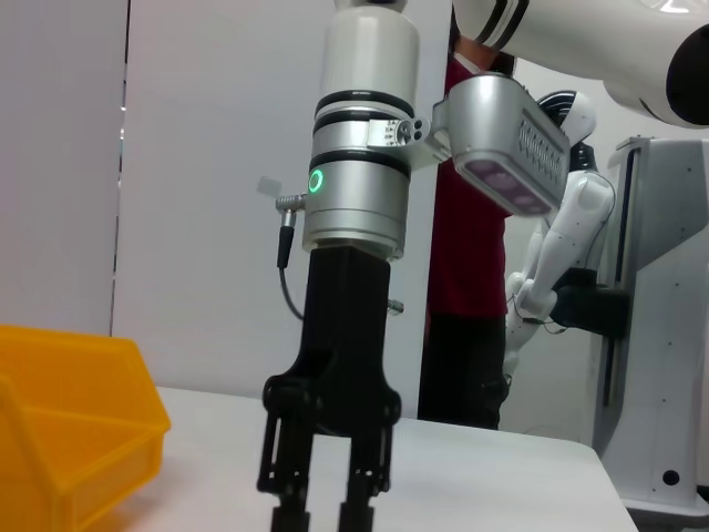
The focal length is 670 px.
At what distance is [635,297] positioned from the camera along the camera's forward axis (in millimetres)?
1890

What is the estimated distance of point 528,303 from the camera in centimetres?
188.9

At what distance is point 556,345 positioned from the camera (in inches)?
93.14

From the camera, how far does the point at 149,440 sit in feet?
1.578

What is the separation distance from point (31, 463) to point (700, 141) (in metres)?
1.889

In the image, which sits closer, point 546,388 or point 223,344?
point 223,344

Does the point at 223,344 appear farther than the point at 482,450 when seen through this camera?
Yes

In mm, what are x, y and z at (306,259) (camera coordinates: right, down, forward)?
(-51, -11, 834)

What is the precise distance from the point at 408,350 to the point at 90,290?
40.2cm

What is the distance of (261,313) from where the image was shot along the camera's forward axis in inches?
33.30

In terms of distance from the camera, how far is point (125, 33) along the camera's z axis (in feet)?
2.757

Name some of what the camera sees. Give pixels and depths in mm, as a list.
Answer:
- yellow bin (67, 444): 513 mm

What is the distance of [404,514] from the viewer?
526 millimetres

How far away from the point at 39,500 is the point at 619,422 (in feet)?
5.998

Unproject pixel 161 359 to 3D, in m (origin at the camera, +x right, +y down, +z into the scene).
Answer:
(-0.240, 0.118, 0.873)

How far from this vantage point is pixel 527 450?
2.340 ft

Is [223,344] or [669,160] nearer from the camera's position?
[223,344]

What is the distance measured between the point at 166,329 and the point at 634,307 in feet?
4.763
